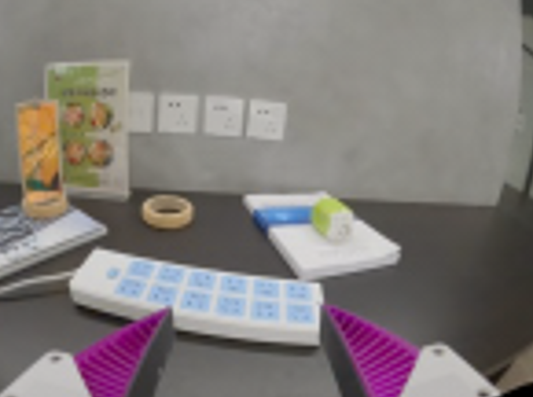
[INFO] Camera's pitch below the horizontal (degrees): 22
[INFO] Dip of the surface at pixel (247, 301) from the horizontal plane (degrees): 2
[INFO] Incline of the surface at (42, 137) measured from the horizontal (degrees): 90
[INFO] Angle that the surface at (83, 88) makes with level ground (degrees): 89
